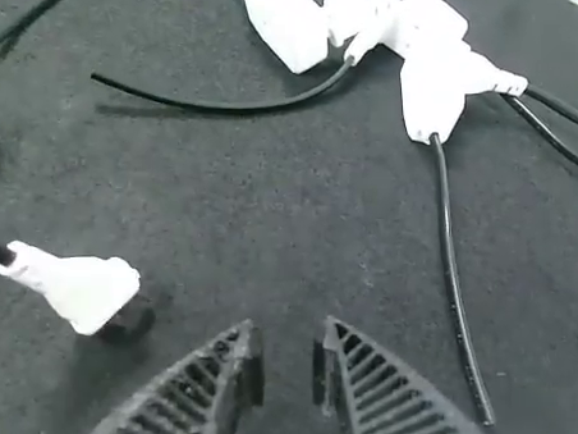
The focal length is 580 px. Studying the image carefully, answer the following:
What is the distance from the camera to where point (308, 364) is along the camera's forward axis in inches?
7.51

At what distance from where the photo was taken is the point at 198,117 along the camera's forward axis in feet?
0.81

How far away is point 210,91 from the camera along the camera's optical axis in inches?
10.01

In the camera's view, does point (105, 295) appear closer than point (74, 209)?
Yes

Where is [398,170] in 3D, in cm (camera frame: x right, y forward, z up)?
(4.7, 24.7, 2.0)

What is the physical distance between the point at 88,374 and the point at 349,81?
172 mm

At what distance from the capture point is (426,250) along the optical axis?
0.23m

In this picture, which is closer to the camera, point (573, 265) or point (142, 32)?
point (573, 265)

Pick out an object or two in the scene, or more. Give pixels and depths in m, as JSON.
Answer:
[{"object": "black desk", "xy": [228, 214], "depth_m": 0.219}, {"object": "small white plug", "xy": [79, 289], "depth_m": 0.163}]

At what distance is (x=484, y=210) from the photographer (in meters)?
0.24

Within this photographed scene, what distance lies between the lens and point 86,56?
0.25m

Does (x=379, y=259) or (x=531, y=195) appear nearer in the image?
(x=379, y=259)

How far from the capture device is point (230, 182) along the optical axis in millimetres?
228

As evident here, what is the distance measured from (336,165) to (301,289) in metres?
0.06

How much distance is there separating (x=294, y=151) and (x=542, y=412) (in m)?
0.14

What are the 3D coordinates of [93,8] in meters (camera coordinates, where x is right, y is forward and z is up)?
(-0.088, 0.271, 0.094)

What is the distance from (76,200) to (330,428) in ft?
0.39

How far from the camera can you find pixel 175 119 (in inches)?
9.53
